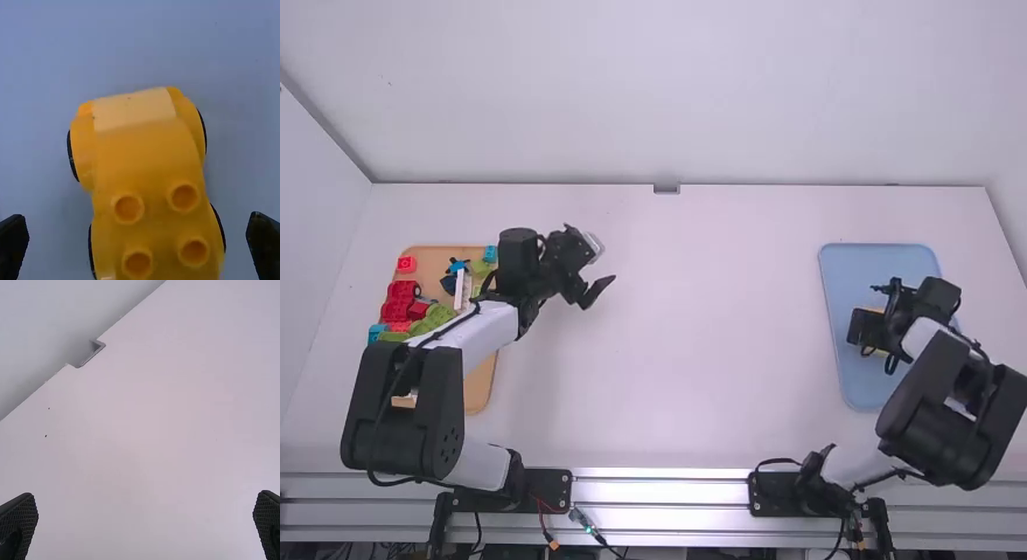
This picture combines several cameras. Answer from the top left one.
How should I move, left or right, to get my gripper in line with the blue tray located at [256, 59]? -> Right
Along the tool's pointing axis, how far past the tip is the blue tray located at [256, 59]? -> 7.2 cm
